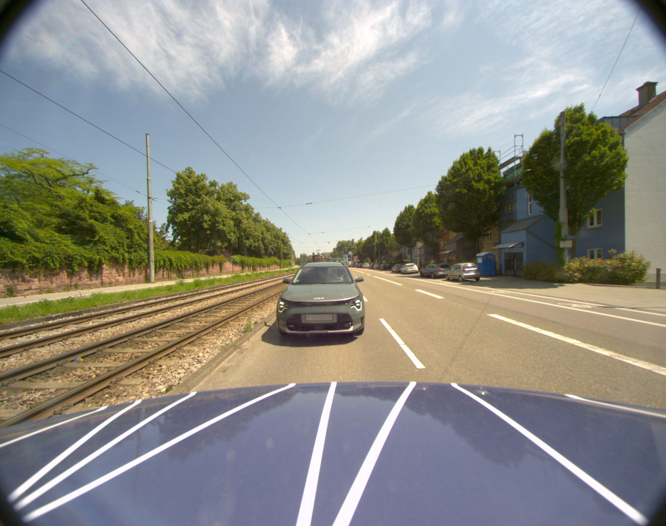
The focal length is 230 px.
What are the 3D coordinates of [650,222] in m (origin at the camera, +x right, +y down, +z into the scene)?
(19.56, -2.70, 14.46)

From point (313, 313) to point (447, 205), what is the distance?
25811 mm

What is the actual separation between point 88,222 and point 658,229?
34.7 meters

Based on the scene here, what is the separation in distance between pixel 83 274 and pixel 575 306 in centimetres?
2411

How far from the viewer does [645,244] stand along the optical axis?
14511 millimetres

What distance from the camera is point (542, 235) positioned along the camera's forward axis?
18.8 metres

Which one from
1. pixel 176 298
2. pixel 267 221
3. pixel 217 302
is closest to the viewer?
pixel 217 302

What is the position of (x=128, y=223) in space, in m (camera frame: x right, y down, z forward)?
(-14.42, -2.93, 16.40)

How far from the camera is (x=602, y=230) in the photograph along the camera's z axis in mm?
15691

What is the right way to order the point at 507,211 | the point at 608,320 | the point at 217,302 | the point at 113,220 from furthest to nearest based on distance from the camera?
1. the point at 507,211
2. the point at 113,220
3. the point at 217,302
4. the point at 608,320

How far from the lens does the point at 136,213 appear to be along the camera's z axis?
30.0m

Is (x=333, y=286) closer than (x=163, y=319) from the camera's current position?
Yes

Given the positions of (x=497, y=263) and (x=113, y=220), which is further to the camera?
(x=497, y=263)

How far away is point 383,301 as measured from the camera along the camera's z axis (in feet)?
32.0

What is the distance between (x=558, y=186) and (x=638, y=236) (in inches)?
205

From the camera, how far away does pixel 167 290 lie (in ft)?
41.1

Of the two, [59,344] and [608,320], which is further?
[608,320]

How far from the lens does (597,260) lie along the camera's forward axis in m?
14.5

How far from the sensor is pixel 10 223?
35.1 feet

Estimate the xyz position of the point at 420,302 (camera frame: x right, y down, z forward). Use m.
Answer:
(3.44, 1.45, 9.30)

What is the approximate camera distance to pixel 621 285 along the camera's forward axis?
46.3ft

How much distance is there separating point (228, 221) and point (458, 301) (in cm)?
3325

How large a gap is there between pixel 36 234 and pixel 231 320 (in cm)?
1326
